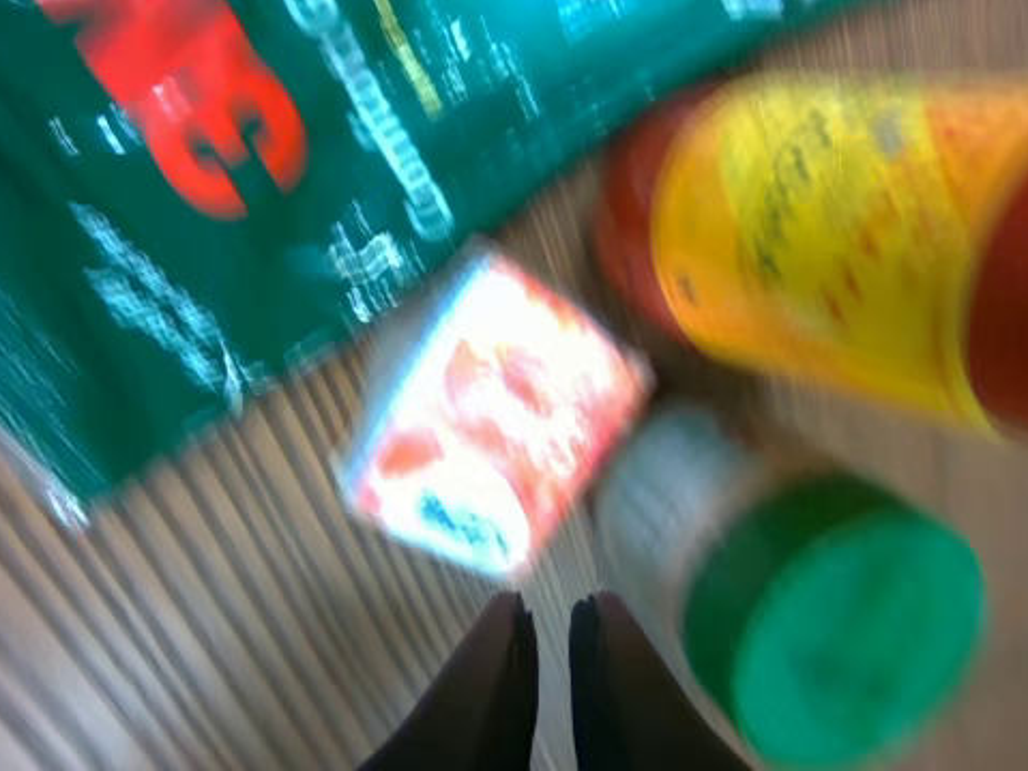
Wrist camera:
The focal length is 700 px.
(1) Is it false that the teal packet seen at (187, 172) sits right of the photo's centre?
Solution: yes
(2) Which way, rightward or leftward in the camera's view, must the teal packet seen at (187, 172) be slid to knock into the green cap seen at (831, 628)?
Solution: rightward
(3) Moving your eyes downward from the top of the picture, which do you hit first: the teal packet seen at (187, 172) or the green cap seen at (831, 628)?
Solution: the teal packet
